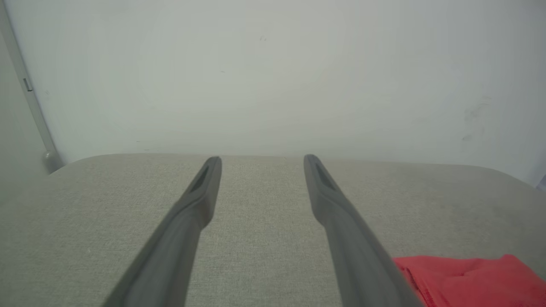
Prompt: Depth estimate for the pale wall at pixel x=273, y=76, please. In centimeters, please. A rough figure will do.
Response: Somewhere near 58 cm.

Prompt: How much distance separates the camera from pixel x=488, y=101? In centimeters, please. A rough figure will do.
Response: Maybe 66 cm.

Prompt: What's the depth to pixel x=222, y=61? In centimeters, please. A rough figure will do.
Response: 56 cm.

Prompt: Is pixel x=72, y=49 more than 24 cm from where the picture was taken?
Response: yes

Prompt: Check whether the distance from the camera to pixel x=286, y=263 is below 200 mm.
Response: no

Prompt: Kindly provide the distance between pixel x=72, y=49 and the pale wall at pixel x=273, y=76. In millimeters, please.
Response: Around 529 mm, point to point.

